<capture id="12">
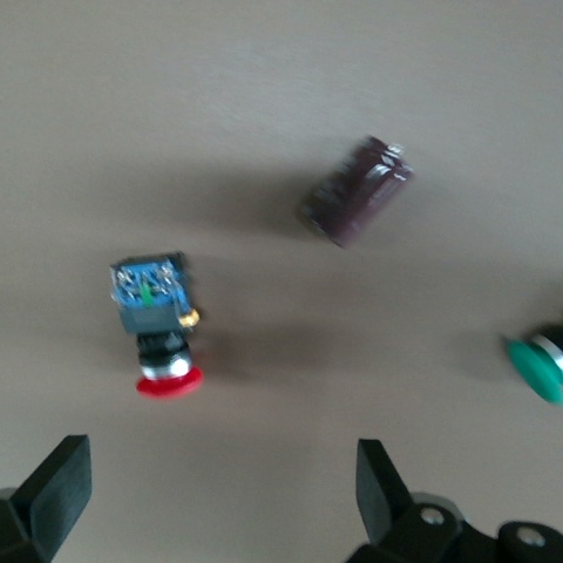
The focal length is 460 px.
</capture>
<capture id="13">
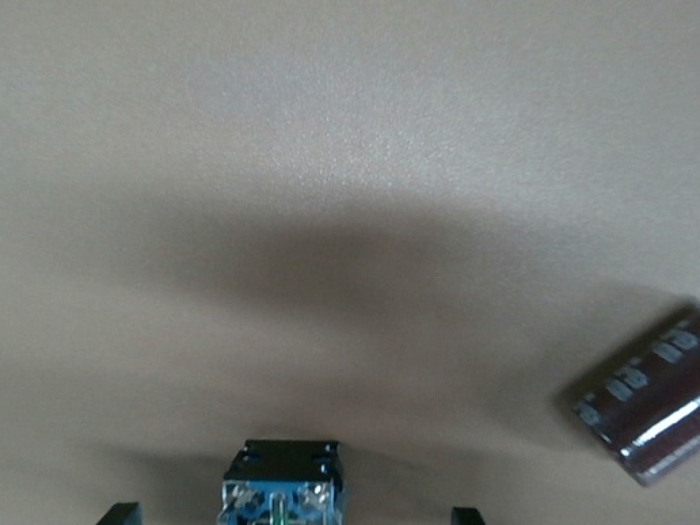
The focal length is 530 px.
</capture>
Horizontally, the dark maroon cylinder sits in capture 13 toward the right.
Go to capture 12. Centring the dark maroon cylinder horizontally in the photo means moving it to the left.
